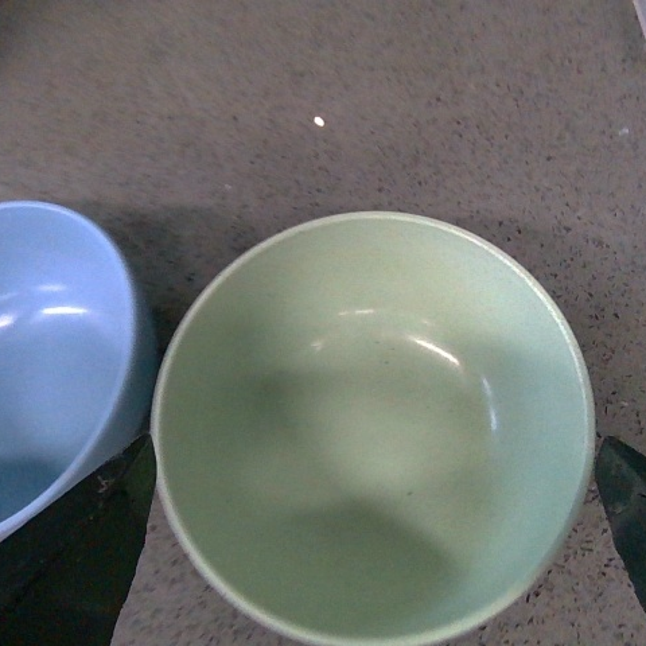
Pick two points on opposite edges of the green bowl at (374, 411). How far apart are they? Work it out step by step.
Physical span ≈ 12.7 cm
Edges: (152, 428), (592, 428)
Span in the image = 592 - 152 = 440 px
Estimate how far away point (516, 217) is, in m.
0.233
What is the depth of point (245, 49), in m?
0.303
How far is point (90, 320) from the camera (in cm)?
25.0
